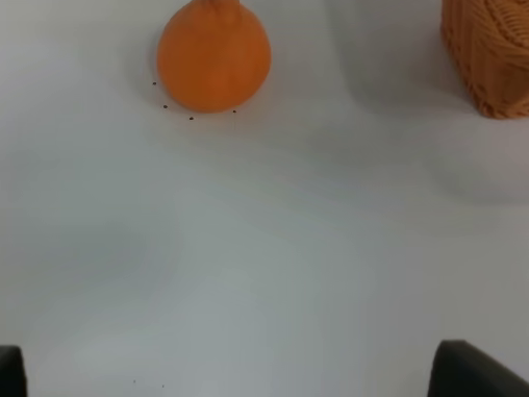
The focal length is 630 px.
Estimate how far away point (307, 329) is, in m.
0.38
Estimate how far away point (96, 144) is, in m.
0.46
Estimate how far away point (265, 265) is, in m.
0.41
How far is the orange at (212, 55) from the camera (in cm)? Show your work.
Physical size ≈ 8.2 cm
Edges: (171, 96), (254, 15)
Size in pixels = √((254 - 171)² + (96 - 15)²) = 116 px
Distance from the camera = focal length × physical size / size in pixels = 630 × 8.2 / 116 = 44.5 cm
